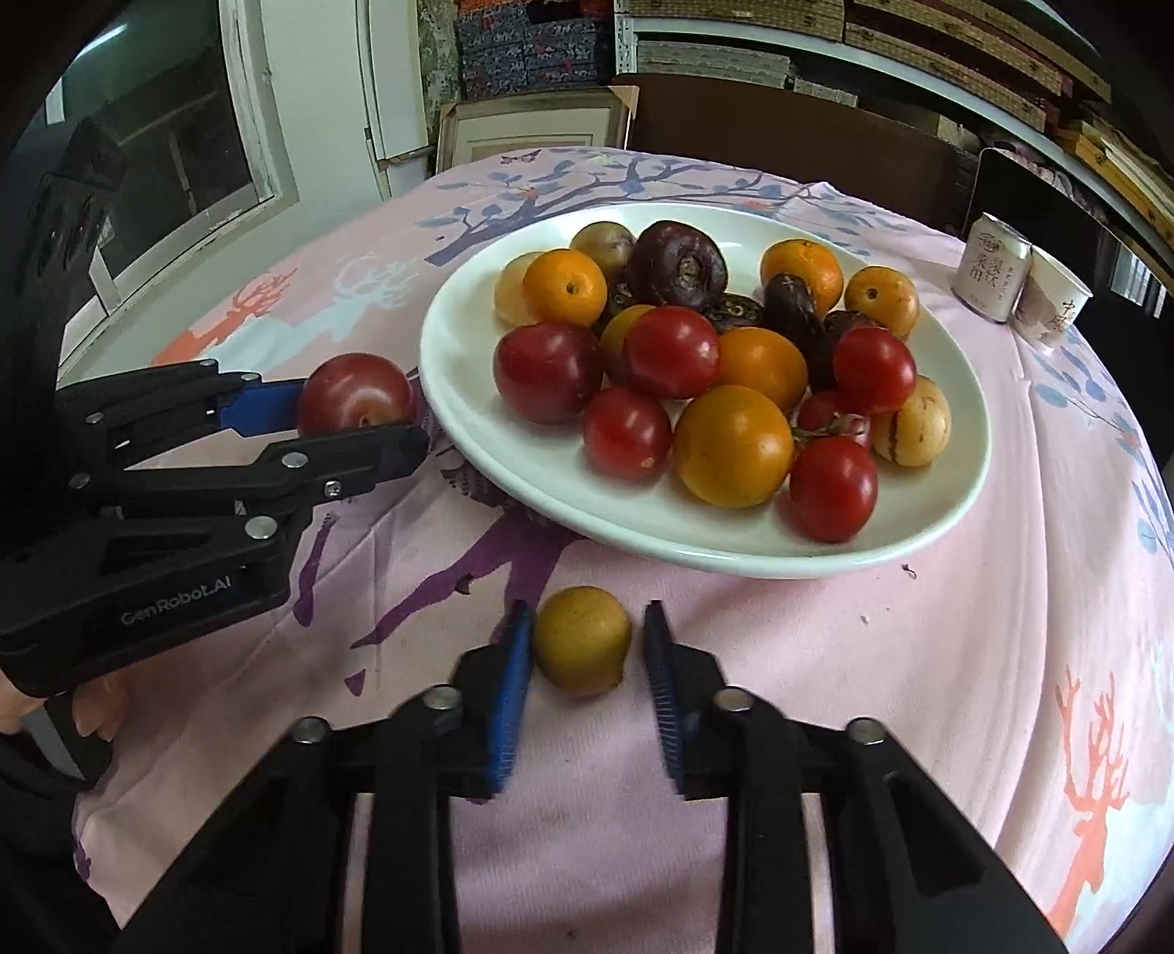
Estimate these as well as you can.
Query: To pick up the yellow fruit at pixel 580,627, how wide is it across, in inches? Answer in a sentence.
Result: The real width of the yellow fruit at pixel 580,627 is roughly 1.0 in.
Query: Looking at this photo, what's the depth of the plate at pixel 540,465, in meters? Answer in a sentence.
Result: The distance from the camera to the plate at pixel 540,465 is 0.155 m.
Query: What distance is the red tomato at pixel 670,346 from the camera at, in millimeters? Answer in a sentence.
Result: The camera is separated from the red tomato at pixel 670,346 by 125 mm.
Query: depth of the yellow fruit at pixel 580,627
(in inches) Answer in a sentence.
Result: The z-distance from the camera to the yellow fruit at pixel 580,627 is 4.3 in.
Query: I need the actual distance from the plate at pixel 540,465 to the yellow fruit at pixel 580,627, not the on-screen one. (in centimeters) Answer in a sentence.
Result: distance from the plate at pixel 540,465 to the yellow fruit at pixel 580,627 is roughly 6.5 cm
